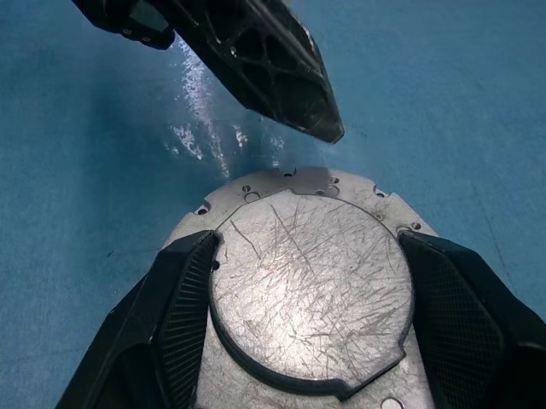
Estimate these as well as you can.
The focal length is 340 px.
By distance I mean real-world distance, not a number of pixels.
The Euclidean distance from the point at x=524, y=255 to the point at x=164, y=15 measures 17.6 centimeters.
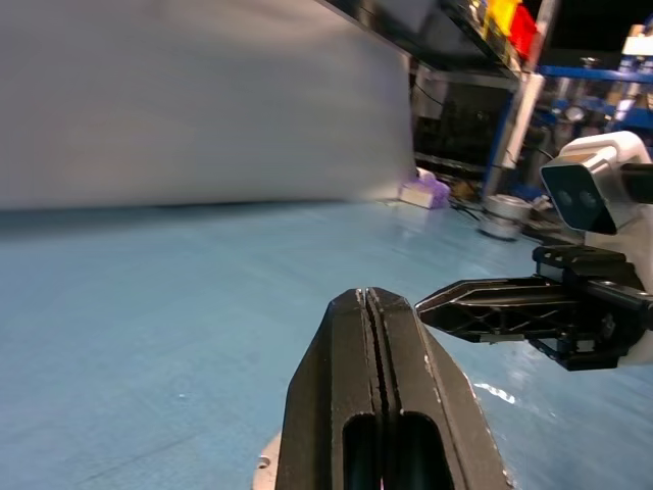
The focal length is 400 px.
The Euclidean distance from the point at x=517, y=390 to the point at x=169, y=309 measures 28.7 centimeters.
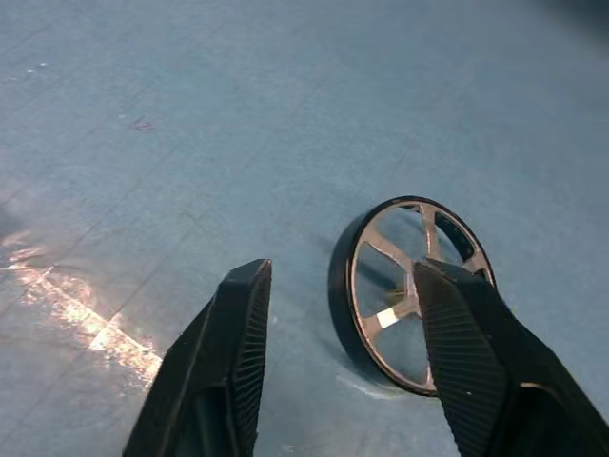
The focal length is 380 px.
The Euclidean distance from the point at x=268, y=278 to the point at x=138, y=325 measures 9.3 centimeters.
